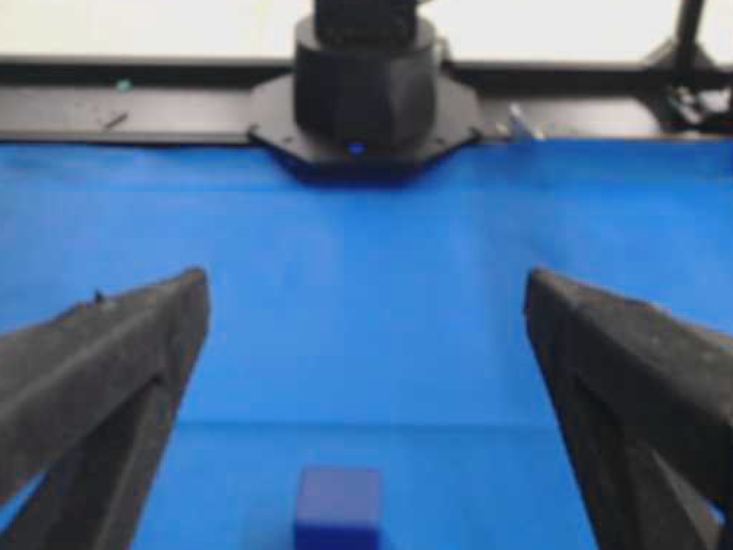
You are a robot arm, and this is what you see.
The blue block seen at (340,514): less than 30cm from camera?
no
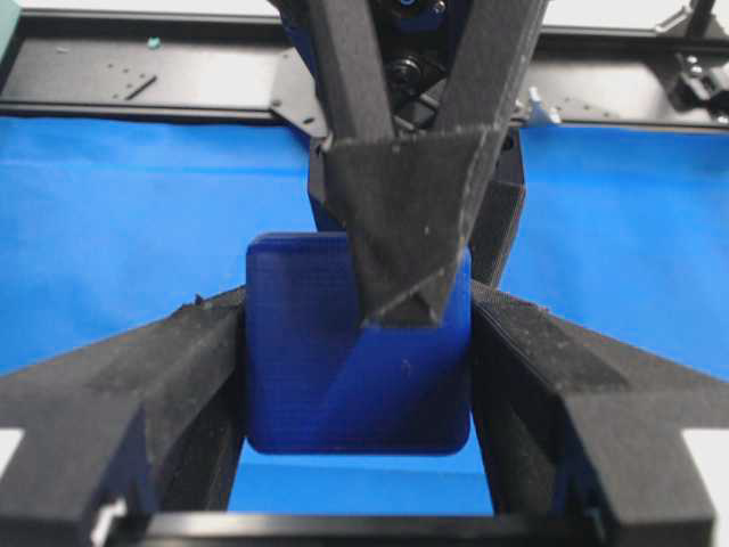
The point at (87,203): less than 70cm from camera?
yes
